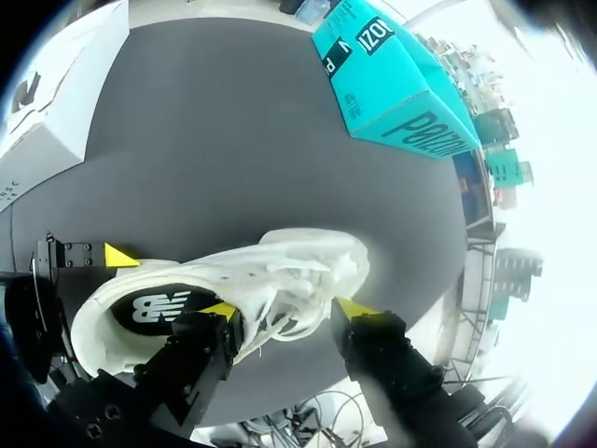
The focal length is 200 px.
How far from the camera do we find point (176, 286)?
134mm

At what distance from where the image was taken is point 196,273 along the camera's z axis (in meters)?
0.107

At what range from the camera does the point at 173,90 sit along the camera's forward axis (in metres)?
0.175

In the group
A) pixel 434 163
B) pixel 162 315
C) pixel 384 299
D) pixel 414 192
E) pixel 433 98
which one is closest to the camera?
pixel 162 315

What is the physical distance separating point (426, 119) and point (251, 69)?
0.903ft

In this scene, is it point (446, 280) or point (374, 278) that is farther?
point (446, 280)

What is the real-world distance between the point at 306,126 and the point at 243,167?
11.2 cm

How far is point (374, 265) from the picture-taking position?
0.289 meters

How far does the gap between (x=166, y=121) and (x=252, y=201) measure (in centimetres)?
14.6

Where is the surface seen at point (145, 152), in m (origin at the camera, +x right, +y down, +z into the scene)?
(-0.162, -0.081, 0.163)

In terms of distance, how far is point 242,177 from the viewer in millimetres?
211

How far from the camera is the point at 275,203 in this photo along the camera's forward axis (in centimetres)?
22.6

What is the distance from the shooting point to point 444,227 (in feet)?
1.413

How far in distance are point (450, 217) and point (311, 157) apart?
503 mm

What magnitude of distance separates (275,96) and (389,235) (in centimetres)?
28.5

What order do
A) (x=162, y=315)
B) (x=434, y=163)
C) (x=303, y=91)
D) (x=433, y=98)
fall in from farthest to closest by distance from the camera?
(x=434, y=163)
(x=303, y=91)
(x=433, y=98)
(x=162, y=315)

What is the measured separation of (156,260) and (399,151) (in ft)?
1.469

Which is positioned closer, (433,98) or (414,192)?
(433,98)

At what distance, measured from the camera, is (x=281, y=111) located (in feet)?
0.778

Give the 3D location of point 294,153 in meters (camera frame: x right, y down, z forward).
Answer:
(0.003, -0.093, 0.240)

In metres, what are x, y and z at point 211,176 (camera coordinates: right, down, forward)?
(-0.087, -0.053, 0.196)

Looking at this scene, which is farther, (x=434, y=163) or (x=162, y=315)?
(x=434, y=163)

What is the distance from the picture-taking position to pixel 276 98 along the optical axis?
236mm
